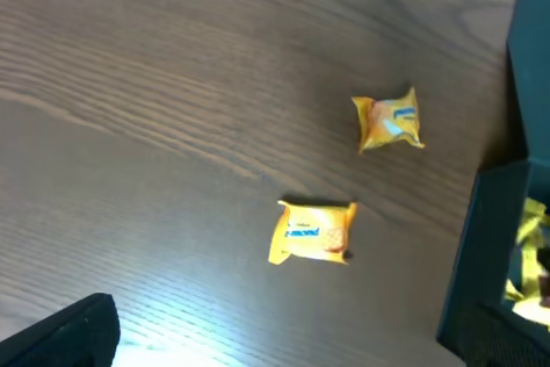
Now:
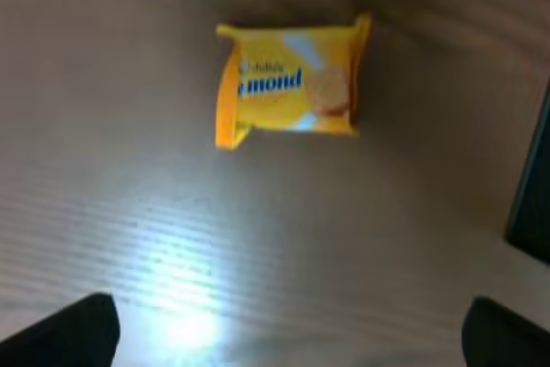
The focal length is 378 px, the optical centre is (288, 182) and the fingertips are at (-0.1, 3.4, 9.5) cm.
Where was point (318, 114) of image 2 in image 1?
[326, 250]
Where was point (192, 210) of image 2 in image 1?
[248, 297]
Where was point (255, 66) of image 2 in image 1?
[296, 223]
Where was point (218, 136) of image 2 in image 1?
[270, 256]
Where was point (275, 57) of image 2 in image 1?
[306, 219]
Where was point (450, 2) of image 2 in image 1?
[401, 198]
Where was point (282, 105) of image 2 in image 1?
[307, 244]
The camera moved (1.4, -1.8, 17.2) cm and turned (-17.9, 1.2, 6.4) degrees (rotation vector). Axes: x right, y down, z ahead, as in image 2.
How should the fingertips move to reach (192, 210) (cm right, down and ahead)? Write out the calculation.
Match in image 1: (248, 297)
Lens distortion: small
With the camera's turn undone = (248, 297) rotated by (17.9, -1.2, -6.4) degrees = (248, 180)
Parallax in x = 248 - 192 = 56 px
Pixels from centre = 248 - 288 = -40 px
Depth = (focal length * move right - pixels from centre * move ahead) / parallax = (378 * 1.4 - (-40) * 17.2) / 56 = (529.2 - (-688)) / 56 = 1217.2 / 56 = 21.7 cm
Right of the camera = (x - centre x) * depth / focal length = (192 - 288) * 21.7 / 378 = -5.5 cm
Down from the camera = (y - centre y) * depth / focal length = (210 - 182) * 21.7 / 378 = 1.6 cm
Offset = (right, down, depth) - fingertips = (-5.5, 1.6, 21.7) - (-0.1, 3.4, 9.5) = (-5.4, -1.8, 12.2) cm
If I closed now, would that point be between the fingertips? no
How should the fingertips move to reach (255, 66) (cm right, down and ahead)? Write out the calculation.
Match in image 1: (296, 223)
Lens distortion: small
With the camera's turn undone = (296, 223) rotated by (17.9, -1.2, -6.4) degrees = (286, 103)
Parallax in y = 103 - 66 = 37 px
Pixels from centre = 103 - 182 = -79 px
Depth = (focal length * move down - pixels from centre * move ahead) / parallax = (378 * (-1.8) - (-79) * 17.2) / 37 = (-680.4 - (-1358.8)) / 37 = 678.4 / 37 = 18.3 cm
Right of the camera = (x - centre x) * depth / focal length = (255 - 288) * 18.3 / 378 = -1.6 cm
Down from the camera = (y - centre y) * depth / focal length = (66 - 182) * 18.3 / 378 = -5.6 cm
Offset = (right, down, depth) - fingertips = (-1.6, -5.6, 18.3) - (-0.1, 3.4, 9.5) = (-1.5, -9.0, 8.8) cm
If I closed now, would that point be between the fingertips? no
